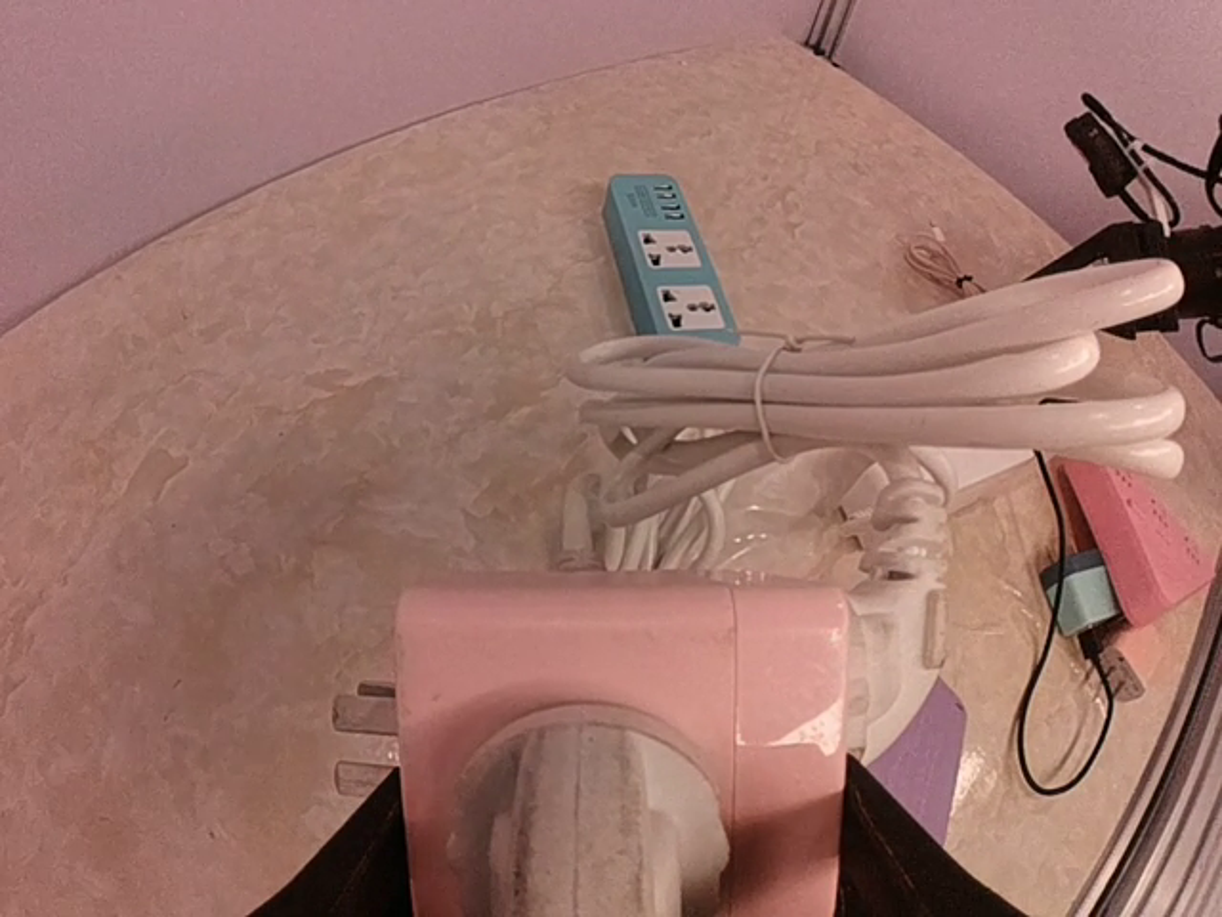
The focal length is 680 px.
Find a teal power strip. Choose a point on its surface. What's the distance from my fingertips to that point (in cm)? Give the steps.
Where the fingertips would meet: at (621, 793), depth ≈ 9.4 cm
Teal power strip: at (673, 287), depth ≈ 38.7 cm
Ahead = object depth - fingertip depth = 38.7 - 9.4 = 29.3 cm
Right of the fingertips ≈ 3.4 cm
Down from the fingertips ≈ -15.2 cm
Distance = sqrt(ahead^2 + right^2 + down^2) = sqrt(29.3^2 + 3.4^2 + (-15.2)^2) = 33.2 cm
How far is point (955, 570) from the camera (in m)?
0.353
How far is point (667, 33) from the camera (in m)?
0.587
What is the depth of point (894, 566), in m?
0.110
